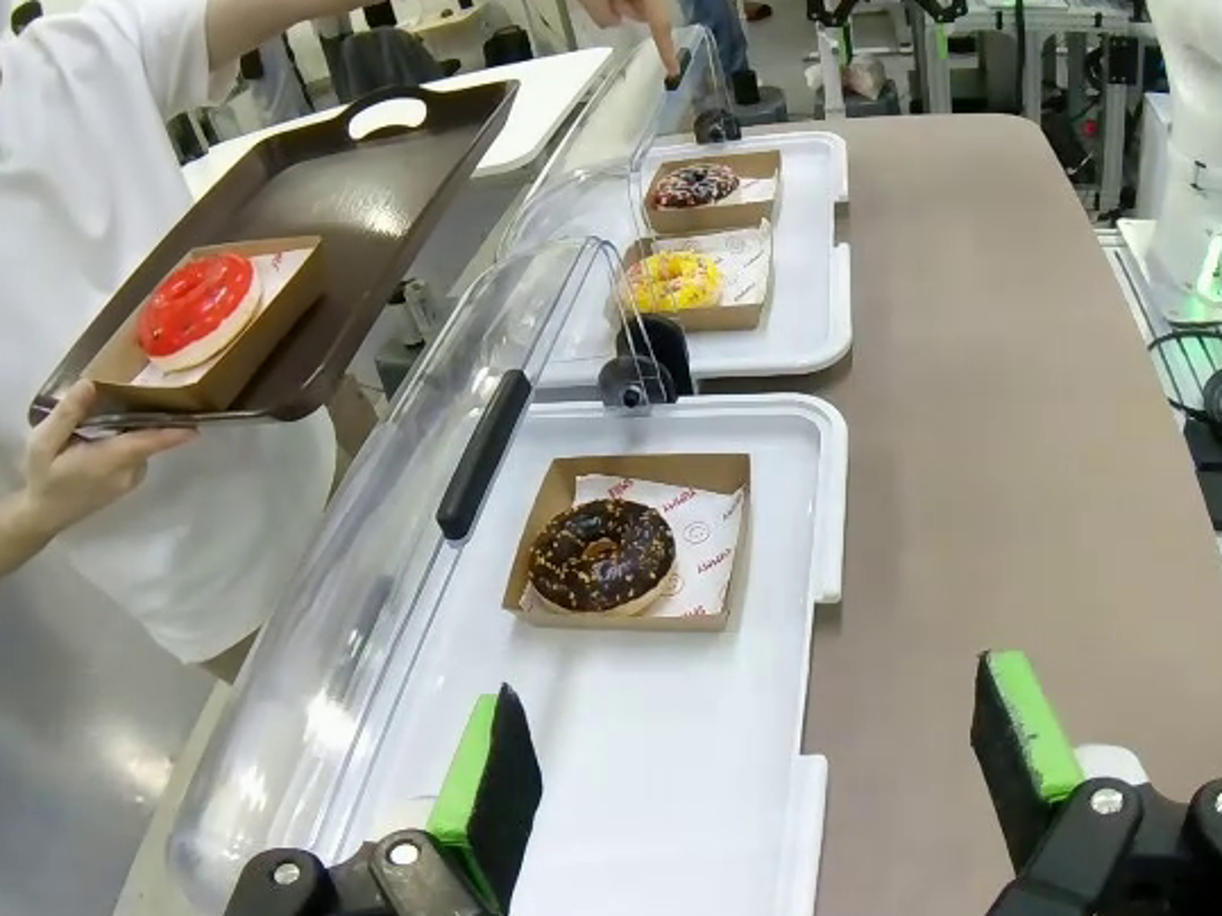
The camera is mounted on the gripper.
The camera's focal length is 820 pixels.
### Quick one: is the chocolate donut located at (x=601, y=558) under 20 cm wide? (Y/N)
Y

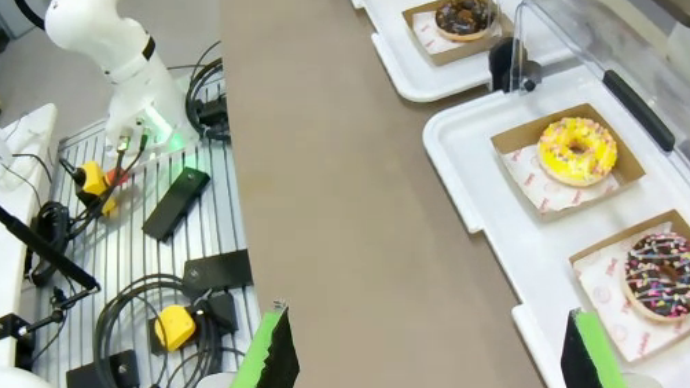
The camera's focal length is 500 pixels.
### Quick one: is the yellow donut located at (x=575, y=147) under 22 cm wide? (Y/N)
Y

